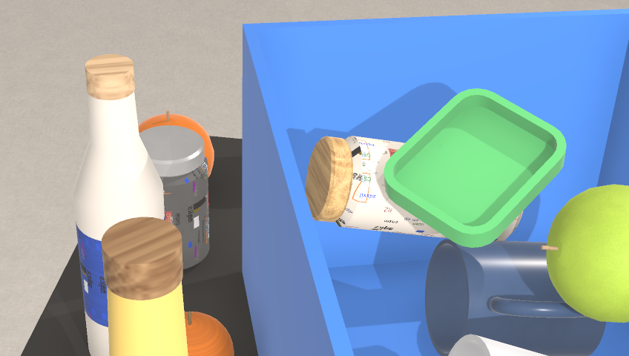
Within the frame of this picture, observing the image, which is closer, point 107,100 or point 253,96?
point 107,100

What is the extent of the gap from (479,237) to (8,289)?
180.5 centimetres

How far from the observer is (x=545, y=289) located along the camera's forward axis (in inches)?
27.91

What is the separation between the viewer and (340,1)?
361.2 centimetres

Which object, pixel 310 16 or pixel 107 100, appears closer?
pixel 107 100

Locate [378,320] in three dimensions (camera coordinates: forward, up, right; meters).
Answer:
(0.828, -0.110, 0.049)

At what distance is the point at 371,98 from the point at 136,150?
7.57 inches

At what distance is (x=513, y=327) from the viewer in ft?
2.311

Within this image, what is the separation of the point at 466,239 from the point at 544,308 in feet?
0.218

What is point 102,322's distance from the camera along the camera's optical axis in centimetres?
75.4

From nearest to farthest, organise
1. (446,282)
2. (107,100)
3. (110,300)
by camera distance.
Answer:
(110,300) → (107,100) → (446,282)

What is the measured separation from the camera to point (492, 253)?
716 millimetres

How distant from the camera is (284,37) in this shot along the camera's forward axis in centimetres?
76.1

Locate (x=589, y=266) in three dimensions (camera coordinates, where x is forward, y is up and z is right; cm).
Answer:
(62.4, -5.1, 15.9)

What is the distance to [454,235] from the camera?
663 mm

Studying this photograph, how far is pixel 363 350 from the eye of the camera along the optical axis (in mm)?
799

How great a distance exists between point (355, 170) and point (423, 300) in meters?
0.189
